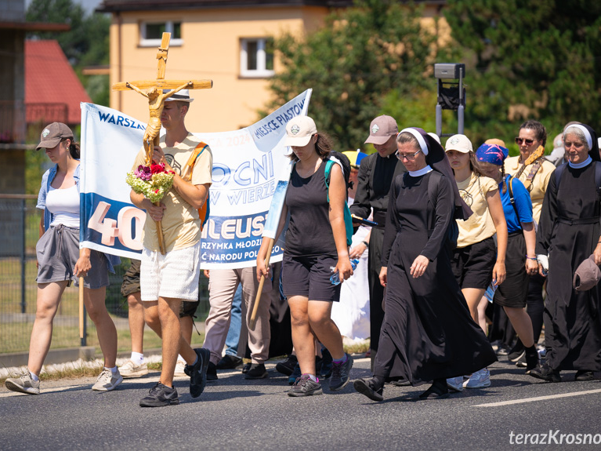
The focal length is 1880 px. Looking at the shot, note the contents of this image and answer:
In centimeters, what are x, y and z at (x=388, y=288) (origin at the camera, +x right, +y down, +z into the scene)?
(68, 48, 1450)

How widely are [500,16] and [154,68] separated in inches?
1158

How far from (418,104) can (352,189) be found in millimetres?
33801

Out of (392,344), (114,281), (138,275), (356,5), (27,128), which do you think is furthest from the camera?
(27,128)

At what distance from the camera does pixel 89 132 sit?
15731mm

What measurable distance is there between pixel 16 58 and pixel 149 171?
4558 centimetres

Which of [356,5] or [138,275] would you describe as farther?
[356,5]

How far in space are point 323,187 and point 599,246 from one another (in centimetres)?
279

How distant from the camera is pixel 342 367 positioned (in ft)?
50.0

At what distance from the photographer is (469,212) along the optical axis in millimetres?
14555

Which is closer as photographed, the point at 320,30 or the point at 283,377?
the point at 283,377

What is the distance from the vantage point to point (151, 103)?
1363cm

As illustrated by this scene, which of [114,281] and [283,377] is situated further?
[114,281]

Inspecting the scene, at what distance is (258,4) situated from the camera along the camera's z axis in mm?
70054

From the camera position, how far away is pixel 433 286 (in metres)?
14.2

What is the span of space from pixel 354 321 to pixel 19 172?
3818 centimetres

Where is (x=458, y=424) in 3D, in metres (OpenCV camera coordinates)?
(1.05, 1.33, 12.50)

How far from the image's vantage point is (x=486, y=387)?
15651 millimetres

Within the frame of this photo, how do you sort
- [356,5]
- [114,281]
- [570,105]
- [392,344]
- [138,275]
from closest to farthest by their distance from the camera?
[392,344] < [138,275] < [114,281] < [570,105] < [356,5]

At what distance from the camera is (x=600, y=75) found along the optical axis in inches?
1642

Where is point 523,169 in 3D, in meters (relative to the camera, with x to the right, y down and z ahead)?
(2.24, -0.56, 18.91)

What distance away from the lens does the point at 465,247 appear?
52.5 feet

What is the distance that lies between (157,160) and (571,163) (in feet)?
15.3
